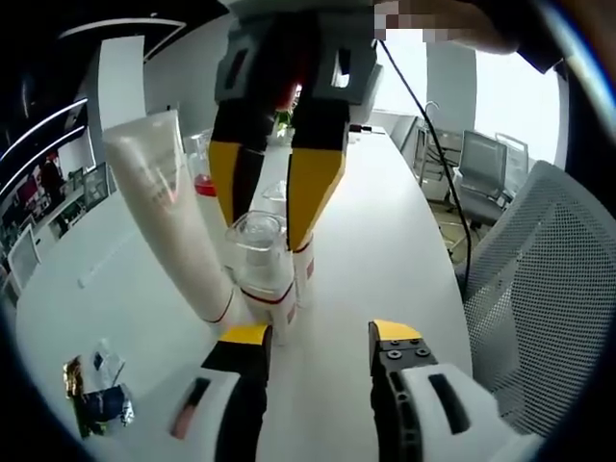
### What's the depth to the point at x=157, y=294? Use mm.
approximately 194 mm

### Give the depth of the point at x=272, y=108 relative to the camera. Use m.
approximately 0.101 m

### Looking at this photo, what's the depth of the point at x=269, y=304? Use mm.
approximately 114 mm

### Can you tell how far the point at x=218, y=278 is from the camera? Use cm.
approximately 14.4 cm

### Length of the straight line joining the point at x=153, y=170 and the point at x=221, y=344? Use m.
approximately 0.093 m

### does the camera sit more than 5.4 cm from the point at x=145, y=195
yes

